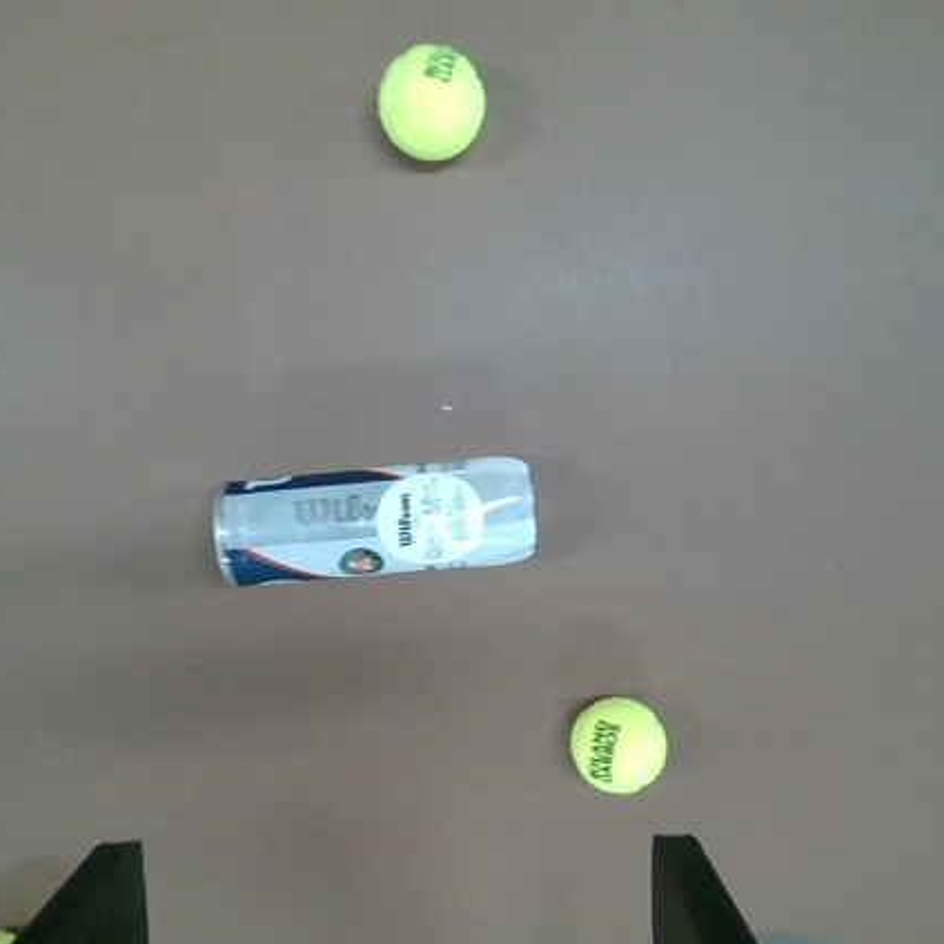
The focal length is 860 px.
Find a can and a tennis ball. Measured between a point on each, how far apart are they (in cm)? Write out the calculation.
Can: at (455, 513), depth ≈ 57.1 cm
Tennis ball: at (430, 94), depth ≈ 53.6 cm
Difference across the image ≈ 26.2 cm
Depth difference = 57.1 − 53.6 = 3.5 cm
Total distance = √(difference across the image² + depth difference²) = √(26.2² + 3.5²) = 26.4 cm
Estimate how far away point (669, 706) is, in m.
0.664
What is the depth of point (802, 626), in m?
0.653
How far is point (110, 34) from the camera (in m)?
0.580
